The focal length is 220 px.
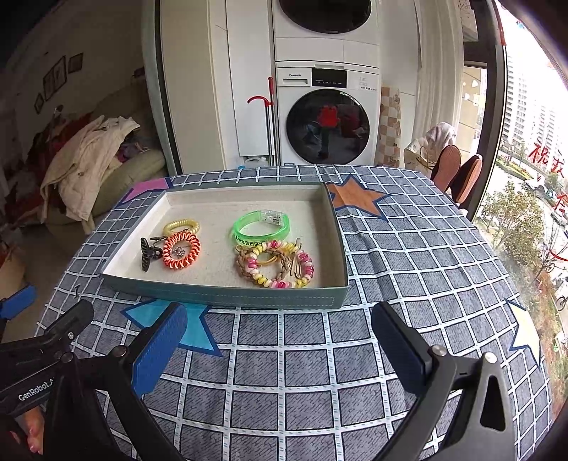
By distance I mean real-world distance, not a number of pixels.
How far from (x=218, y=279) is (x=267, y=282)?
0.060 m

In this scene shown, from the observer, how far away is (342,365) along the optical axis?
0.162 meters

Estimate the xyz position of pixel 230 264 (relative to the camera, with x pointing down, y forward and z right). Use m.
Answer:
(0.026, 0.256, -0.057)

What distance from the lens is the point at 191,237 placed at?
275 mm

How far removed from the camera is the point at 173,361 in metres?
0.167

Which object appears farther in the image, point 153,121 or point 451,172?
point 153,121

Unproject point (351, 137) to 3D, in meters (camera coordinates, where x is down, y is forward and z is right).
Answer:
(-0.623, 1.137, 0.438)

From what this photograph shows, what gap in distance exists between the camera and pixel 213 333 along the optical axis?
0.192 metres

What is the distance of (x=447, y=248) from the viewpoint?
254 millimetres

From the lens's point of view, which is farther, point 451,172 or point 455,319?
point 451,172

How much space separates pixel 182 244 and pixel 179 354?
0.159 metres

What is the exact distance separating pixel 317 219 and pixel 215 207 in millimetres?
172

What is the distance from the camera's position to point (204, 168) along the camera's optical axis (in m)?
1.079

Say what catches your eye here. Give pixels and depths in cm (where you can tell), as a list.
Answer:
- orange star (355, 196): 37.0 cm
- bracelets (275, 262)

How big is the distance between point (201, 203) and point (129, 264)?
0.168m

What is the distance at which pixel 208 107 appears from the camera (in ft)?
2.795

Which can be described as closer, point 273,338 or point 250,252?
point 273,338

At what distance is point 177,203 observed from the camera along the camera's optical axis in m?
0.375
